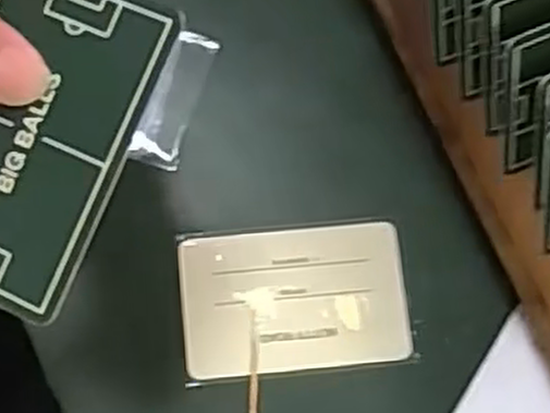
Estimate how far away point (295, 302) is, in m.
0.322
